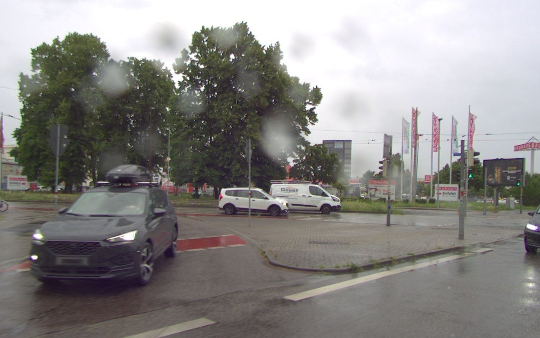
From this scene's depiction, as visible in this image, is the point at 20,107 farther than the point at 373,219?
Yes

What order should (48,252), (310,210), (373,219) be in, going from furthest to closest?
(310,210), (373,219), (48,252)

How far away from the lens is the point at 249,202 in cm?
2414

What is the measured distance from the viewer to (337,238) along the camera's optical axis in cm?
1319

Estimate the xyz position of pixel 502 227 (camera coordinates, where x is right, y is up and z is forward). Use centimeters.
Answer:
(1066, -262, 1963)

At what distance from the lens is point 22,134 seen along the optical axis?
55254 mm

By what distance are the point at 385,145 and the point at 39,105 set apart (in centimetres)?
5082

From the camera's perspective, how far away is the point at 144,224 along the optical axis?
21.1 ft

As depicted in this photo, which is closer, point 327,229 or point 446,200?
point 327,229

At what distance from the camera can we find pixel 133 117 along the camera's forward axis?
191 ft

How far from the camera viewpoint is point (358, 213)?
27.3m

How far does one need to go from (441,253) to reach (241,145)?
39233 mm

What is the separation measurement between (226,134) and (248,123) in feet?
14.2

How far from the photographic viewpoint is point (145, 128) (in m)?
63.4

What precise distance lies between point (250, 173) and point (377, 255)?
40898 mm

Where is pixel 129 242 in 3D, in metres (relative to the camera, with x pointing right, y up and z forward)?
(-2.14, -1.07, 5.75)

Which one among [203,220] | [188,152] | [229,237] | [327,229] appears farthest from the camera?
[188,152]

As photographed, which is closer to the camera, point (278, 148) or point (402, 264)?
point (402, 264)

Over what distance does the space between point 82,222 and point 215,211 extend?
64.9 feet

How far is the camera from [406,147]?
2306 inches

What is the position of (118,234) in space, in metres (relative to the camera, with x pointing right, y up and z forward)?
(-2.31, -0.96, 5.76)

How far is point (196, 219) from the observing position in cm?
1960

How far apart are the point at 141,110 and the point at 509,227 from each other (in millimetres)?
48103
